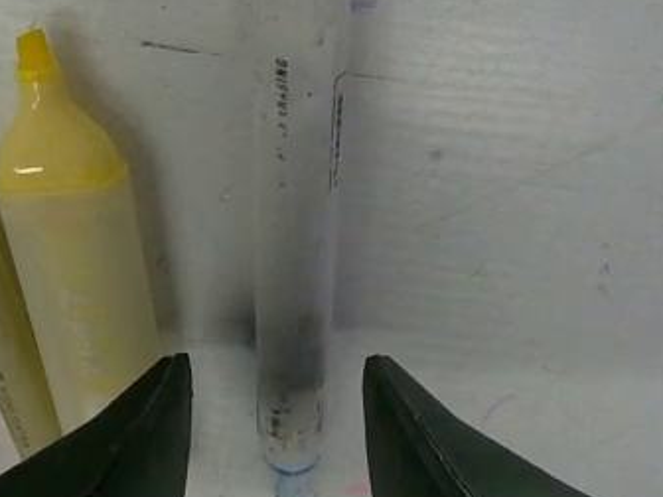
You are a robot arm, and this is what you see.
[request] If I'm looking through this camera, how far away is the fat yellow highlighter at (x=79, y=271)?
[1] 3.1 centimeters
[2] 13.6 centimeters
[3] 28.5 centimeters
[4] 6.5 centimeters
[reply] [2]
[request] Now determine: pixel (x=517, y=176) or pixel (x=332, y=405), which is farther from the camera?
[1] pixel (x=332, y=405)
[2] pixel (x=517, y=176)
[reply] [1]
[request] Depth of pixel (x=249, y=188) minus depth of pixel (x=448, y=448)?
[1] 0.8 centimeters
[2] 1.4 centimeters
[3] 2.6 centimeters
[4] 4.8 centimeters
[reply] [4]
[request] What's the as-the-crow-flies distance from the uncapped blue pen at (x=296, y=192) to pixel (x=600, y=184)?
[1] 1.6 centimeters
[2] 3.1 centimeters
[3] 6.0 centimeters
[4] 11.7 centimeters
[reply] [3]
